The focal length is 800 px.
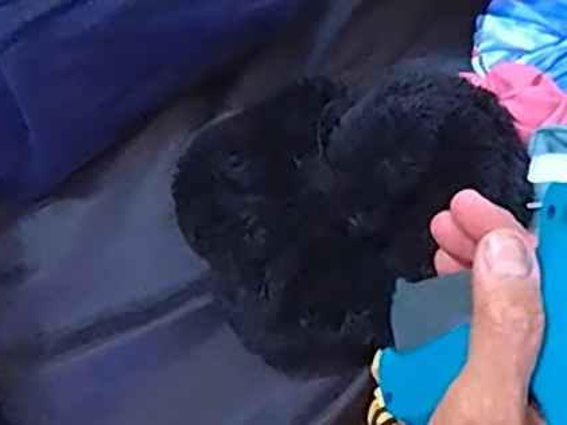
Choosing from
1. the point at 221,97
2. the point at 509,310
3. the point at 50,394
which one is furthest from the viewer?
the point at 221,97

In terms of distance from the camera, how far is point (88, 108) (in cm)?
35.5

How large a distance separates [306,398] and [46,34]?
0.625 ft

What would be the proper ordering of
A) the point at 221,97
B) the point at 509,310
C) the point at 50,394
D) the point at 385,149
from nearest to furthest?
the point at 509,310 < the point at 385,149 < the point at 50,394 < the point at 221,97

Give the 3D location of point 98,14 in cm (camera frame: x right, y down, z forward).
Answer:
(-7.7, -8.3, 33.3)

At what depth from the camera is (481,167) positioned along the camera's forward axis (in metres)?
0.32

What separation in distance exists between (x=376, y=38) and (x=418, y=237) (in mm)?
127

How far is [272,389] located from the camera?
347mm

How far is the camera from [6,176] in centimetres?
36.0

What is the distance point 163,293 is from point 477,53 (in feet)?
0.63

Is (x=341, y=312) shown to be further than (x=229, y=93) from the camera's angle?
No

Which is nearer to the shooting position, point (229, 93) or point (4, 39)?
point (4, 39)

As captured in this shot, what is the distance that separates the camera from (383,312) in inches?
13.14

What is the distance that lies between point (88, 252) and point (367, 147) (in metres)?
0.14

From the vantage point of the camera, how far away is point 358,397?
350 mm

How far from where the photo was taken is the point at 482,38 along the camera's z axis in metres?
0.39

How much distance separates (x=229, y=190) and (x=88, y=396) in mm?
110

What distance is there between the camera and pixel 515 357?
0.25 meters

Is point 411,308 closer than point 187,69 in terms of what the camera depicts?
Yes

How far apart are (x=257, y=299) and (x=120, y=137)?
108 mm

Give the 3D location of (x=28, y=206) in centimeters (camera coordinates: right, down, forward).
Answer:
(-11.9, -0.3, 37.2)

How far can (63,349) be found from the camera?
1.163 ft

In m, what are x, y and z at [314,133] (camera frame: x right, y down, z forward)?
(0.014, -0.034, 0.348)
